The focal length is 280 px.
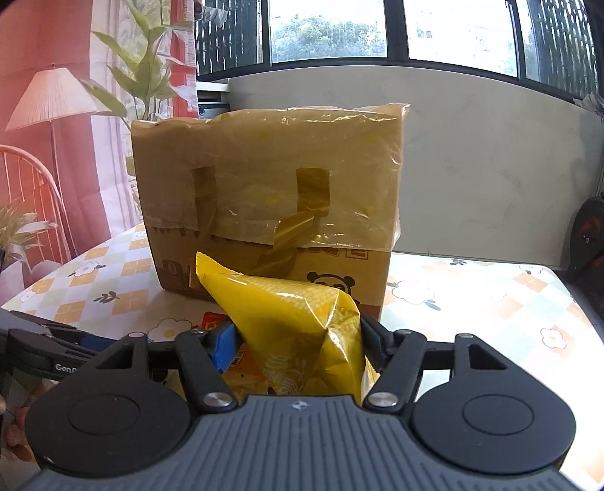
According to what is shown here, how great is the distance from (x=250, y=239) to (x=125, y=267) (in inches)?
12.23

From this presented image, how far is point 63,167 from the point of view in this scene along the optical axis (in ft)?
1.428

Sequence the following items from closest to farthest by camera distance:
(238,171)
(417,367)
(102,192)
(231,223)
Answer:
1. (417,367)
2. (238,171)
3. (231,223)
4. (102,192)

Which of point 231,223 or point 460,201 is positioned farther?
point 460,201

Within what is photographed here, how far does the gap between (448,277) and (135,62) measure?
0.850 m

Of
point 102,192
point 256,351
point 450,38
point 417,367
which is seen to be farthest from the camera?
point 450,38

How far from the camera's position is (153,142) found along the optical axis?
262mm

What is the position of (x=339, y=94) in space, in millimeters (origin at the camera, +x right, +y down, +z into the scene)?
(197, -765, 1229)

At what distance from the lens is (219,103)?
1294 mm

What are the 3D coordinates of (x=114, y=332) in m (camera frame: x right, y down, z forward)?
(-0.226, 0.101, 0.281)

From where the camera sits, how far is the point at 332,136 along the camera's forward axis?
20.8 centimetres

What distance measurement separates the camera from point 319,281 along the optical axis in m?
0.272

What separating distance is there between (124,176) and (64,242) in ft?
0.760

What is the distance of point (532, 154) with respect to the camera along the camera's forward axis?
1023mm

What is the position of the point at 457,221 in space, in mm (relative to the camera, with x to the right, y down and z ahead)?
(836, -150, 1325)

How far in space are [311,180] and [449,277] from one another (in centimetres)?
27.2

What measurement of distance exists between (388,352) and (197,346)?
0.064m

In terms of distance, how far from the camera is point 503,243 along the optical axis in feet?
4.195

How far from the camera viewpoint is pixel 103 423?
0.040m

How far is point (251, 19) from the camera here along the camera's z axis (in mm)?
1293

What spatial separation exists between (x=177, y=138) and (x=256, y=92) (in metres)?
1.308

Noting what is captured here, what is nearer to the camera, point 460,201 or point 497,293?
point 497,293
